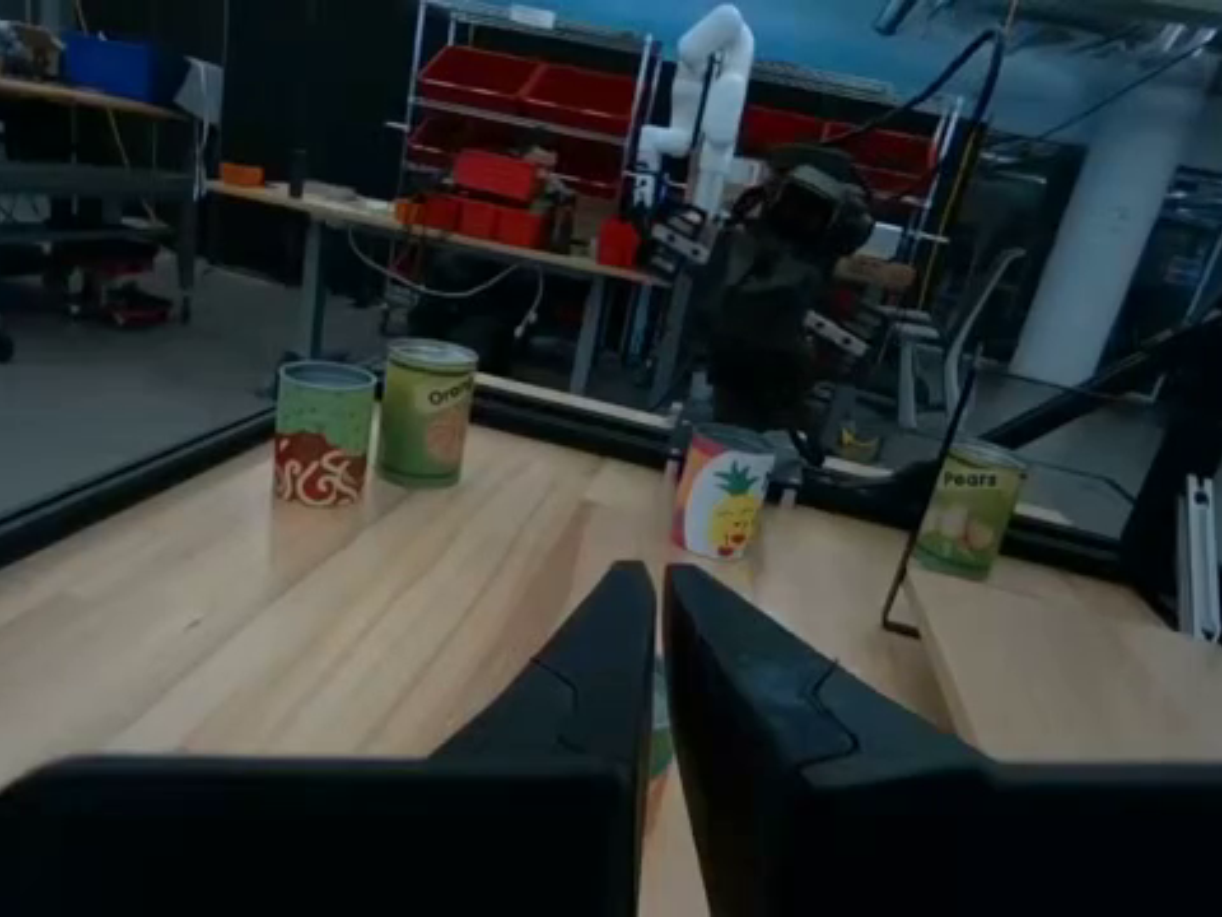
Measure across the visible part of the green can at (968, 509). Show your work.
Actual size ≈ 6.1 cm
Edges: (933, 497), (1008, 523)
Size in pixels = √((1008 − 933)² + (523 − 497)²) = 79 px
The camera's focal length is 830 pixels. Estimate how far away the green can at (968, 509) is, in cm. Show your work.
Distance = focal length × actual size / size in pixels = 830 × 6.1 / 79 = 64.1 cm
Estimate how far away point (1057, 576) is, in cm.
71.6
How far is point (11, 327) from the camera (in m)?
3.593
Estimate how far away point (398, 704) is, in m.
0.383
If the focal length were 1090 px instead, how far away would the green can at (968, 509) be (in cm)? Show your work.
Distance = focal length × actual size / size in pixels = 1090 × 6.1 / 79 = 84.2 cm
